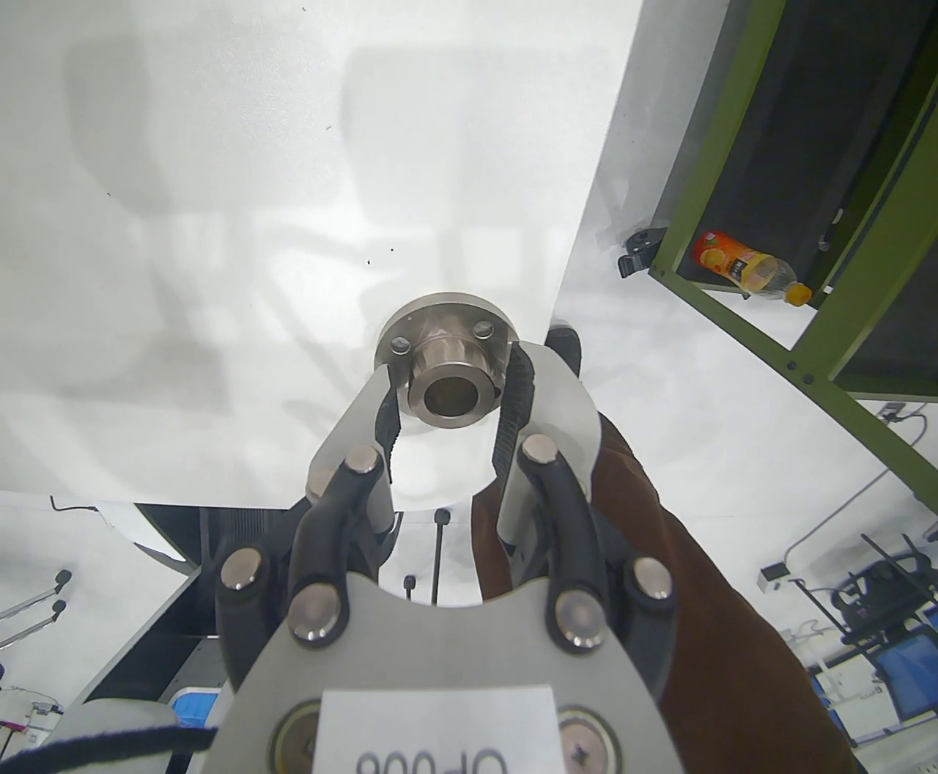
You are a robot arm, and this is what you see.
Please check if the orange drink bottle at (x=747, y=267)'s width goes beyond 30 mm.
Yep

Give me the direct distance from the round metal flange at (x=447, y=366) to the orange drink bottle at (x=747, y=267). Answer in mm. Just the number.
638

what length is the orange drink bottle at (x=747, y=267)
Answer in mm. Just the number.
191

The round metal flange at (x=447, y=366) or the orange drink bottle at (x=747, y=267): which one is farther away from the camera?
orange drink bottle

